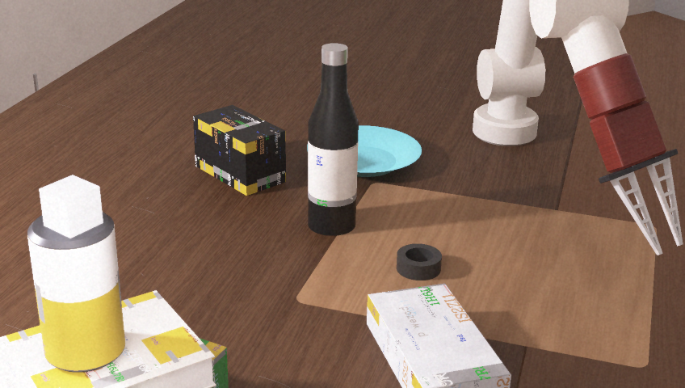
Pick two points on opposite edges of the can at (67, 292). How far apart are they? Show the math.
Physical size ≈ 6.4 cm
Edge pixels: (36, 296), (119, 288)
Size in pixels = √((119 − 36)² + (296 − 288)²) = 83 px
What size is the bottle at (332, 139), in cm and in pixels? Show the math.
Physical size ≈ 23.6 cm
Edge pixels: (330, 235), (335, 44)
Size in pixels = √((335 − 330)² + (235 − 44)²) = 191 px
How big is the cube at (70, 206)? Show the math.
Physical size ≈ 4.4 cm
Edge pixels: (42, 210), (100, 202)
Size in pixels = √((100 − 42)² + (210 − 202)²) = 59 px
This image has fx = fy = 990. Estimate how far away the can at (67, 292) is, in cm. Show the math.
Distance from the camera = focal length × physical size / size in pixels = 990 × 6.4 / 83 = 76.3 cm
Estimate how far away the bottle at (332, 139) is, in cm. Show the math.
Distance from the camera = focal length × physical size / size in pixels = 990 × 23.6 / 191 = 122.3 cm
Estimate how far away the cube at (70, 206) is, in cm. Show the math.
Distance from the camera = focal length × physical size / size in pixels = 990 × 4.4 / 59 = 73.8 cm
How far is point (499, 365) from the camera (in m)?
0.924
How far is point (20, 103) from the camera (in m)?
1.583
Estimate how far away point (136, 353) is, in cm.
83.0
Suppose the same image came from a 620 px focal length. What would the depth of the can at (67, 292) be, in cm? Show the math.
Distance from the camera = focal length × physical size / size in pixels = 620 × 6.4 / 83 = 47.8 cm
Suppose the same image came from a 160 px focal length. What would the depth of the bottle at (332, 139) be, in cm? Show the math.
Distance from the camera = focal length × physical size / size in pixels = 160 × 23.6 / 191 = 19.8 cm
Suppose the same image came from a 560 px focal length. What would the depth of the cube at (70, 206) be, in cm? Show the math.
Distance from the camera = focal length × physical size / size in pixels = 560 × 4.4 / 59 = 41.8 cm
